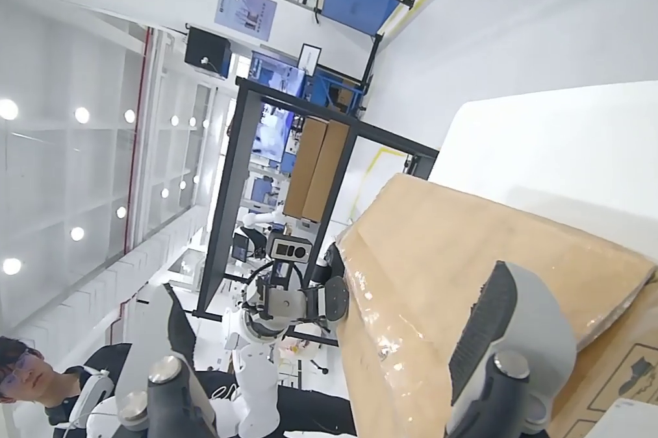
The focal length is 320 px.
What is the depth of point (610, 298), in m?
0.115
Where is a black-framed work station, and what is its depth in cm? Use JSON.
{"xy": [252, 95], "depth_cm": 90.6}
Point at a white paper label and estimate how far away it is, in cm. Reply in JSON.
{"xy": [633, 437], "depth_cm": 13.3}
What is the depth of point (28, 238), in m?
3.292
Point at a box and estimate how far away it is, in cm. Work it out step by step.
Pixel: (313, 128)
Opposite edges: (291, 216), (317, 119)
Apparent span = sqrt((317 - 291)^2 + (216 - 119)^2) = 100 px
Physical span: about 30.1 cm
Depth = focal length * physical span / apparent span = 320 * 30.1 / 100 = 96.3 cm
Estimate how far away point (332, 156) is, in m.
0.942
